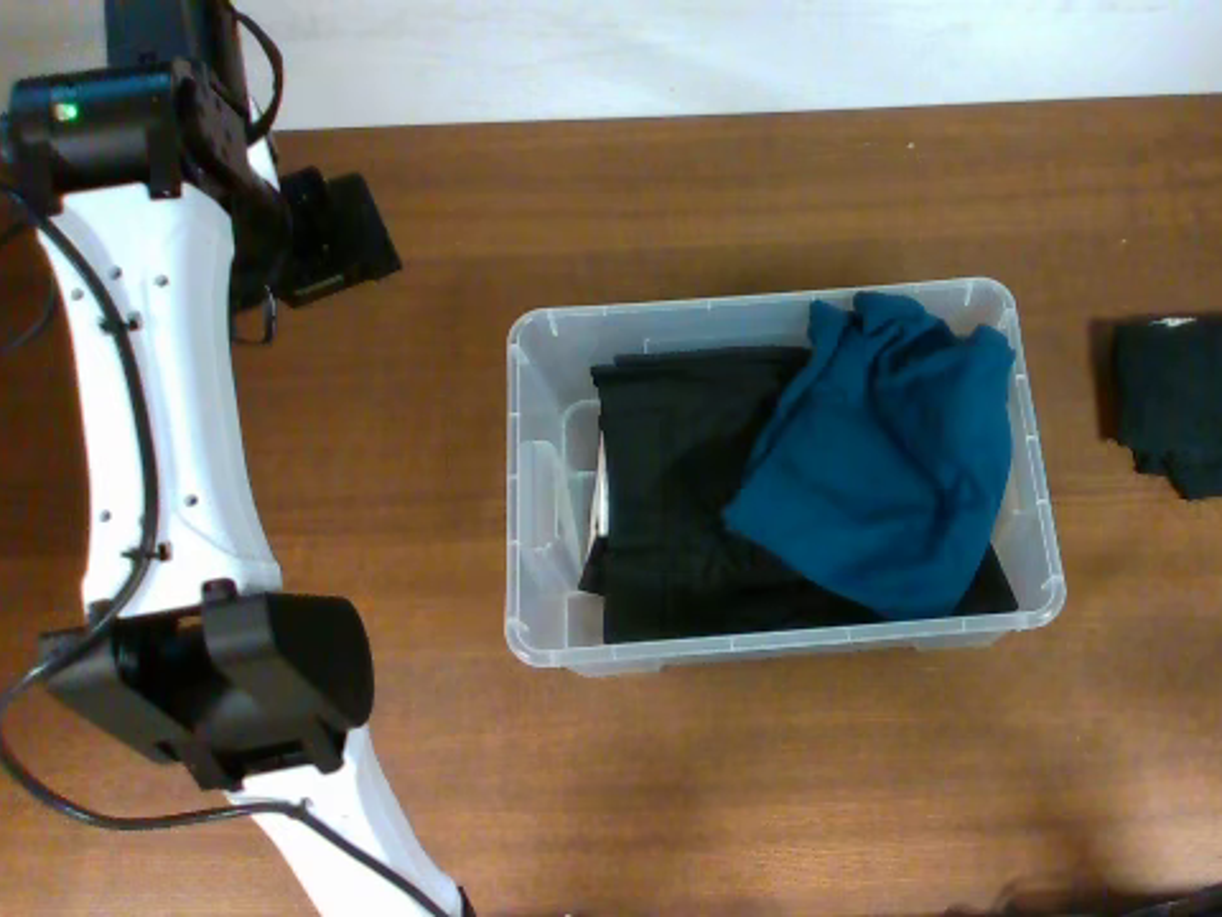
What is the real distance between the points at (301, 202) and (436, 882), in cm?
40.4
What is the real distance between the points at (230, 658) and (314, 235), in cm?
30.1
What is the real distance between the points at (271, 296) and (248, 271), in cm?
3.8
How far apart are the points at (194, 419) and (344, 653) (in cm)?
12.9
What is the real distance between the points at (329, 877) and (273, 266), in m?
0.33
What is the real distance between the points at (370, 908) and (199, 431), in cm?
28.7
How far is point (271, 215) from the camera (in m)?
0.61
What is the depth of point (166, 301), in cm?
48.1
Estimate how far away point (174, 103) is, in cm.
49.3
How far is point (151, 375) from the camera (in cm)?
47.5
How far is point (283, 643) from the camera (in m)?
0.47
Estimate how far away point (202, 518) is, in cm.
47.0
